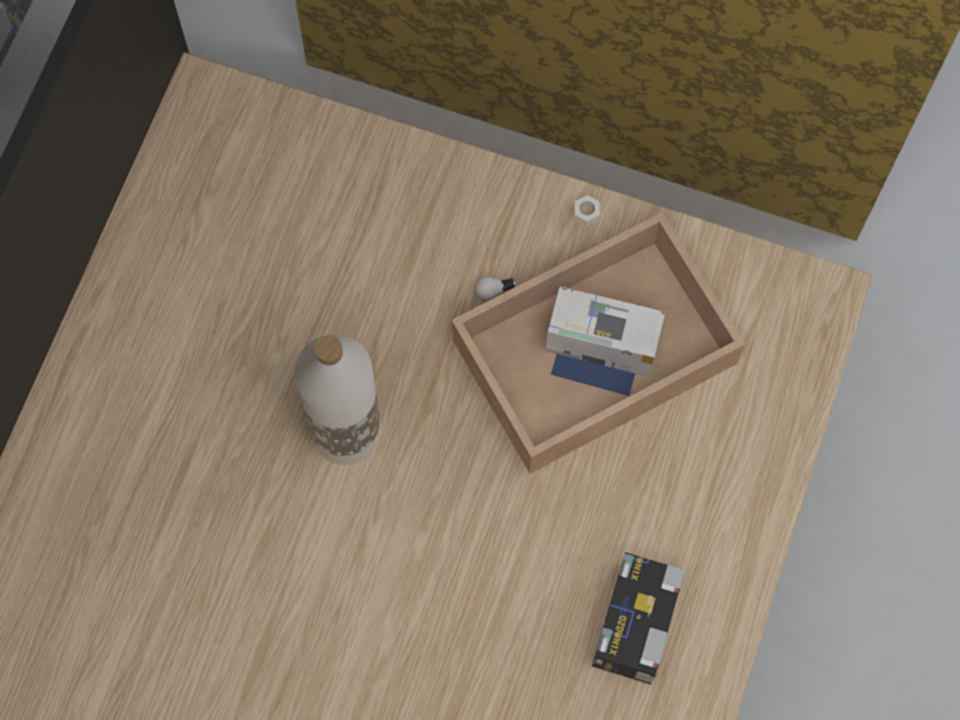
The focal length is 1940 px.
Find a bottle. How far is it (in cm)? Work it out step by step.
Pixel: (339, 398)
Edges: (303, 408), (375, 390)
Size in pixels = √((375 − 303)² + (408 − 390)²) = 74 px
Physical size ≈ 8.5 cm
Distance = focal length × physical size ÷ size in pixels = 1940 × 8.5 ÷ 74 = 222.8 cm
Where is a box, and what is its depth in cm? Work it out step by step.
Pixel: (638, 618)
Edges: (622, 675), (655, 561)
Size in pixels = √((655 − 622)² + (675 − 561)²) = 119 px
Physical size ≈ 13.9 cm
Distance = focal length × physical size ÷ size in pixels = 1940 × 13.9 ÷ 119 = 226.6 cm
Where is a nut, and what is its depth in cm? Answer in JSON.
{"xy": [588, 203], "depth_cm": 250.1}
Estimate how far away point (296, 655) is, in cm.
231.8
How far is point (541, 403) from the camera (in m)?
2.419
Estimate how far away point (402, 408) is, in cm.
241.9
